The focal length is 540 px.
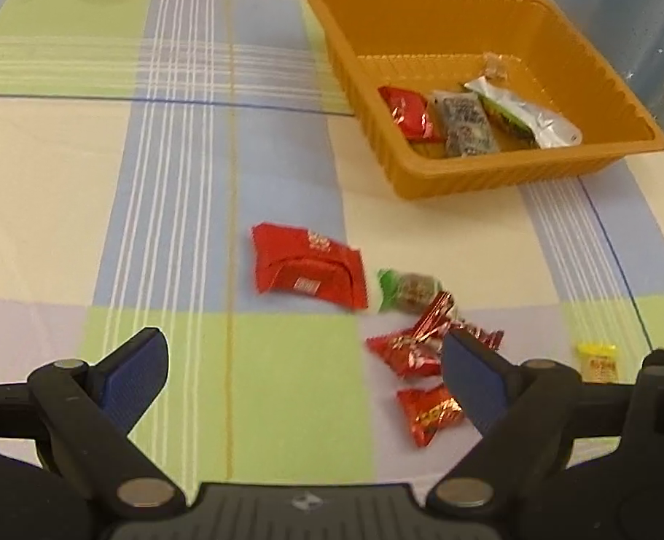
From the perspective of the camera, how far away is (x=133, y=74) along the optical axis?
1.268ft

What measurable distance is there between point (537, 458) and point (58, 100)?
1.302 feet

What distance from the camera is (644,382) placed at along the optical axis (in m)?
0.09

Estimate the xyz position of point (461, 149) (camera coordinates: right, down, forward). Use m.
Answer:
(0.095, -0.086, 0.383)

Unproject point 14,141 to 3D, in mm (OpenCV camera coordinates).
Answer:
(-221, -84, 324)

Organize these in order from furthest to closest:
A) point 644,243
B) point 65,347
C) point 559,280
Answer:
1. point 644,243
2. point 559,280
3. point 65,347

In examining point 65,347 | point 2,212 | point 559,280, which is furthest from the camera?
point 559,280

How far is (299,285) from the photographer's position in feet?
0.99

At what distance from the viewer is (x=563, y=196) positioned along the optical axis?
0.42 metres

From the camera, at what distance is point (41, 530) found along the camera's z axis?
0.170 ft

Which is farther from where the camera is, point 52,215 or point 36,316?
point 52,215

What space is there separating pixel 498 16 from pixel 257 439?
0.44 m

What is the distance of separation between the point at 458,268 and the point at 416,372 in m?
0.09

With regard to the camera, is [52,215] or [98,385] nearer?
[98,385]

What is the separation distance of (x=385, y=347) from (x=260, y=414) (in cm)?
7.8

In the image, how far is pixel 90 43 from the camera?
39.8 centimetres

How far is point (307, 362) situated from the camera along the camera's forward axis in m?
0.29

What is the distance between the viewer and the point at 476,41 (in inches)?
19.06

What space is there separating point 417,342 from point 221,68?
10.61 inches

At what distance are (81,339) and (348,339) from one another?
0.14 m

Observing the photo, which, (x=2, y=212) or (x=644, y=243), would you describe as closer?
(x=2, y=212)

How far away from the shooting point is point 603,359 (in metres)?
0.33

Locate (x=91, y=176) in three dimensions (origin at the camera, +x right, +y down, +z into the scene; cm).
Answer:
(-15.6, -5.8, 32.6)
